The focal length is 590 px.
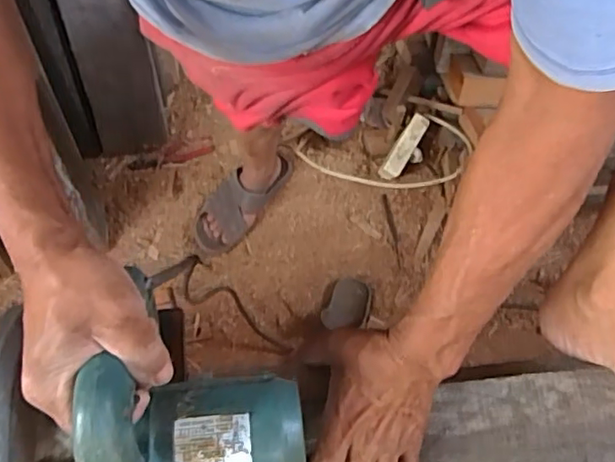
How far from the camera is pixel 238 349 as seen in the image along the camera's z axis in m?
1.25

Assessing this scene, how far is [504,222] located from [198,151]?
1.08m

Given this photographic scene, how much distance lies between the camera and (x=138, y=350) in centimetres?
35.7

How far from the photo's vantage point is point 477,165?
40.9 centimetres

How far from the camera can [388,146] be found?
1.38 meters

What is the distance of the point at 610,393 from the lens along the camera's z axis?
530mm

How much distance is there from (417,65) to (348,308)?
583 millimetres

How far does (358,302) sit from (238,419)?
895 mm

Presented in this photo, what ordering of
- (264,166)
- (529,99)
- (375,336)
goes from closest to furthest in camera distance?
1. (529,99)
2. (375,336)
3. (264,166)

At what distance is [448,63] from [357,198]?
355mm

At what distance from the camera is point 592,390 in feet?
1.74

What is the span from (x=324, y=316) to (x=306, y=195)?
0.29m

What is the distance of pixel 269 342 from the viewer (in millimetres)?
1271

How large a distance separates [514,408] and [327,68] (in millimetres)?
364

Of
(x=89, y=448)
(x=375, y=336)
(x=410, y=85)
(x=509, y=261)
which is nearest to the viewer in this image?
(x=89, y=448)

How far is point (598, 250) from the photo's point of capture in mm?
508

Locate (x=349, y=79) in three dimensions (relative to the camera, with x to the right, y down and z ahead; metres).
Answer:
(0.050, -0.179, 0.705)

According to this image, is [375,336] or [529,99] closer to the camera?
[529,99]

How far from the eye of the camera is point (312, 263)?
1.32 m

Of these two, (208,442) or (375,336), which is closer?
(208,442)

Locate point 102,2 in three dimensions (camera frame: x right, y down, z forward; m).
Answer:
(-0.403, -0.447, 1.168)

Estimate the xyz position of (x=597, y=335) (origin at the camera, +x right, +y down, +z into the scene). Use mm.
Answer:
(255, 92, 523)

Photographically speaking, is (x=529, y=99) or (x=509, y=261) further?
(x=509, y=261)
